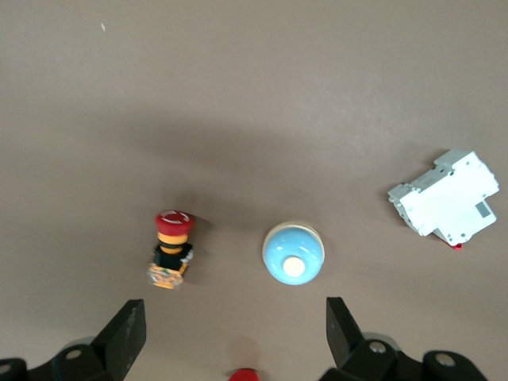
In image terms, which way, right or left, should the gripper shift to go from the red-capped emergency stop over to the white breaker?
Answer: right
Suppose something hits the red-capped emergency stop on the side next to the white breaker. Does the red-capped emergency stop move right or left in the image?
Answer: left
